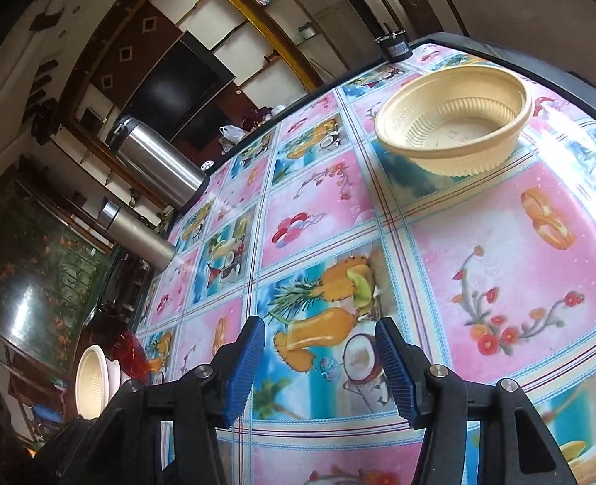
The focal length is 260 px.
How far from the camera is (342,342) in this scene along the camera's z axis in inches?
6.33

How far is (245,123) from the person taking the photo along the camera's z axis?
222.6cm

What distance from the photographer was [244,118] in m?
2.223

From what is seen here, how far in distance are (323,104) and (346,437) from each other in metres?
0.516

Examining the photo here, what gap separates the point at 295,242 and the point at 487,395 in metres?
0.212

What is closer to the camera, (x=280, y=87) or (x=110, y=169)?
(x=280, y=87)

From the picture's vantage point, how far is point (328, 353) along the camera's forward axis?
162 millimetres

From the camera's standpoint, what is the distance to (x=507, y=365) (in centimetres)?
8.6

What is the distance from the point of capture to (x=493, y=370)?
9.0cm

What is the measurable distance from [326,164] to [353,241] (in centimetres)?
13.6

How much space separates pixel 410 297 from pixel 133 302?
2.232m

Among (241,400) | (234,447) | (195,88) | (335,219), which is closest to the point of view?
(241,400)

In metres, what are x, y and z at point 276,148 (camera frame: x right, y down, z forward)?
(-0.041, -0.173, 0.448)

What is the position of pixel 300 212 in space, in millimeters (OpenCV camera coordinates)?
(3, -32, 275)

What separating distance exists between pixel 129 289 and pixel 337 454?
204.6 cm

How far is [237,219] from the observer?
1.224 ft

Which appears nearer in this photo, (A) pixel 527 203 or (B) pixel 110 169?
(A) pixel 527 203

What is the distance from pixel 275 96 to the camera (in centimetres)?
214.4

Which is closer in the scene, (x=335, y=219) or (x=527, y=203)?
(x=527, y=203)

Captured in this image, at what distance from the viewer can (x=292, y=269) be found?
23.3cm

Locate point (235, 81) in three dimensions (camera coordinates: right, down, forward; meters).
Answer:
(-0.609, -1.501, 1.994)

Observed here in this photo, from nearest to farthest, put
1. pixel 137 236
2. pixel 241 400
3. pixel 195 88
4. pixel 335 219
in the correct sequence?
pixel 241 400 < pixel 335 219 < pixel 137 236 < pixel 195 88

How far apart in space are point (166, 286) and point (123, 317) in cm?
209.1
